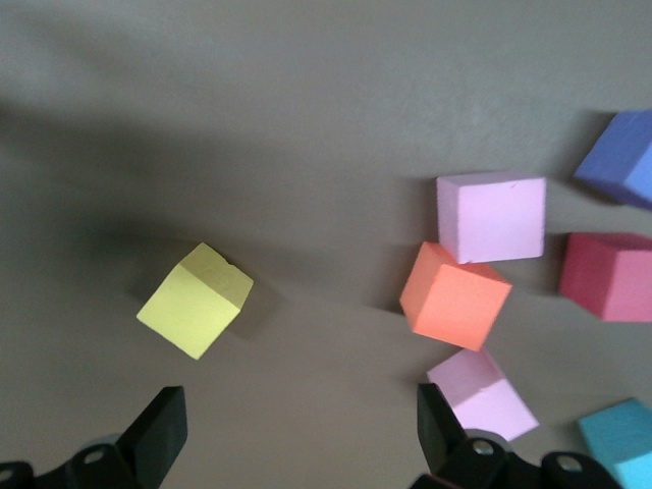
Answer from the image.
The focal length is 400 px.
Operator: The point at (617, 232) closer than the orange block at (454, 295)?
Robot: No.
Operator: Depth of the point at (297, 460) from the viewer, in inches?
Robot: 16.6 inches.
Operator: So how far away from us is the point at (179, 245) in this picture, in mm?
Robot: 352 millimetres.
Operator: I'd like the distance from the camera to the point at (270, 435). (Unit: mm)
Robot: 411 millimetres.
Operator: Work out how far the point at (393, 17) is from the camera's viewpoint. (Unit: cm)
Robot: 30.2 centimetres.
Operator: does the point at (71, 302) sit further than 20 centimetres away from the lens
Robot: Yes.
